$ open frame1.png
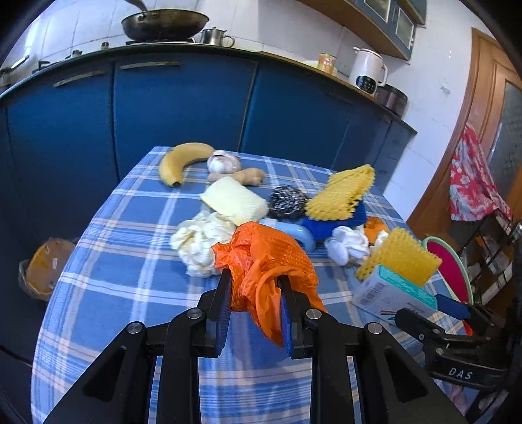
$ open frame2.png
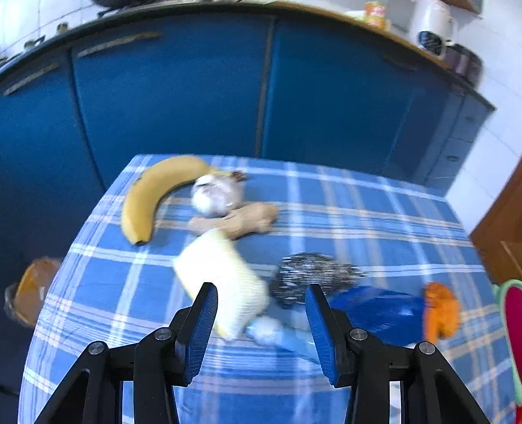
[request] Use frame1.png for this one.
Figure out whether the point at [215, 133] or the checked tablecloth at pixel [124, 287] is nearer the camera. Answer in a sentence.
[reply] Comparing the checked tablecloth at pixel [124, 287] with the point at [215, 133], the nearer to the camera is the checked tablecloth at pixel [124, 287].
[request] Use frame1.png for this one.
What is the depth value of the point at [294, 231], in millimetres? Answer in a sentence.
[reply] The point at [294, 231] has a depth from the camera of 225 millimetres.
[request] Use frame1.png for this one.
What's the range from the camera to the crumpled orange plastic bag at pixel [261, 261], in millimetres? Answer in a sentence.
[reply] Judging by eye, the crumpled orange plastic bag at pixel [261, 261] is 103 millimetres from the camera.
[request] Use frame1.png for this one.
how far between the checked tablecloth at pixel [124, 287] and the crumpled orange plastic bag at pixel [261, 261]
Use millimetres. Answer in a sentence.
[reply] The distance separating the checked tablecloth at pixel [124, 287] and the crumpled orange plastic bag at pixel [261, 261] is roughly 134 millimetres.
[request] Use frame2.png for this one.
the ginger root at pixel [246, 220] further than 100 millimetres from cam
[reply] Yes
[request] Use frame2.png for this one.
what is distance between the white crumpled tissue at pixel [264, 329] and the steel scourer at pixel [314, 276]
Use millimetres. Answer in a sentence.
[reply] The vector from the white crumpled tissue at pixel [264, 329] to the steel scourer at pixel [314, 276] has a length of 53 millimetres.
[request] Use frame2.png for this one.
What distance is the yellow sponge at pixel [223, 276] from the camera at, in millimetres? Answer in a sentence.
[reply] The scene depth at the yellow sponge at pixel [223, 276] is 174 millimetres.
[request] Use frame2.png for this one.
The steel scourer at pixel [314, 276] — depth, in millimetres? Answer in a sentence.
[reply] The steel scourer at pixel [314, 276] lies at roughly 165 millimetres from the camera.
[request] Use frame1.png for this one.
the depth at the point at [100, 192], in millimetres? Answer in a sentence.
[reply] The camera sees the point at [100, 192] at a depth of 463 millimetres.
